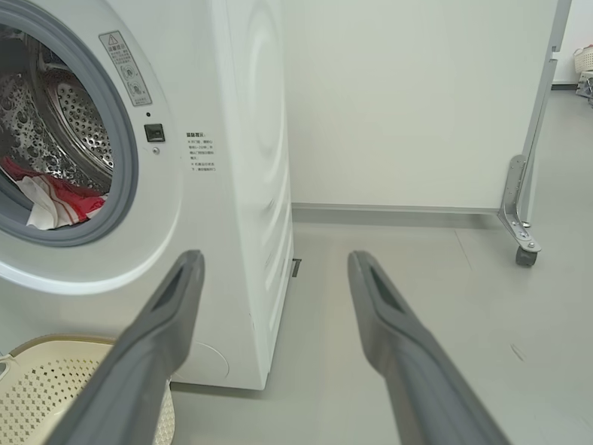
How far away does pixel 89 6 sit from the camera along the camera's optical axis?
1.056 feet

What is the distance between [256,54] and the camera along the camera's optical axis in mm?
468

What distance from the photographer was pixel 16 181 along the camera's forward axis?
505 millimetres

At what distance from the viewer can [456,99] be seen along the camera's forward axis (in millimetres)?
870

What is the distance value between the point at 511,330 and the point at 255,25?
64.6 centimetres

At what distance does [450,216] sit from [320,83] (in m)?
0.501

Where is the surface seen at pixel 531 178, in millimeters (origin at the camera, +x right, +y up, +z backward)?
(557, 104, -937)

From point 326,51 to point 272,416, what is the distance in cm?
74.2

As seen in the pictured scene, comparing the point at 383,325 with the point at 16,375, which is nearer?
the point at 383,325

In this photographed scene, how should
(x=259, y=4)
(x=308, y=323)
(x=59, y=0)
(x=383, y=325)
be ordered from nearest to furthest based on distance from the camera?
1. (x=383, y=325)
2. (x=59, y=0)
3. (x=259, y=4)
4. (x=308, y=323)

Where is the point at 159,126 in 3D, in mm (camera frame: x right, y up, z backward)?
(-142, 101, -378)

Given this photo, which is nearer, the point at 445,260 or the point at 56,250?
the point at 56,250

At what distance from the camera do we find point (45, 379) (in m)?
0.526

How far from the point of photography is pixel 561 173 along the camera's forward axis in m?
1.245

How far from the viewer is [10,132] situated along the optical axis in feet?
1.726

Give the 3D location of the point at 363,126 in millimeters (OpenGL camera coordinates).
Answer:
(158, 230, -920)

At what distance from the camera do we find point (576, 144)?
4.858 ft

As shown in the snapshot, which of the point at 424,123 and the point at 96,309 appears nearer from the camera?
the point at 96,309

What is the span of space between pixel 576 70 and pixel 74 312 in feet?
9.019

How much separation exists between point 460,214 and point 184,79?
904 mm

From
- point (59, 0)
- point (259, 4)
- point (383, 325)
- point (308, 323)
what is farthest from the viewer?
point (308, 323)

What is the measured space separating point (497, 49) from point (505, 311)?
53.8cm

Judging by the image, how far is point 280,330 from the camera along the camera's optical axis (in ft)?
2.272
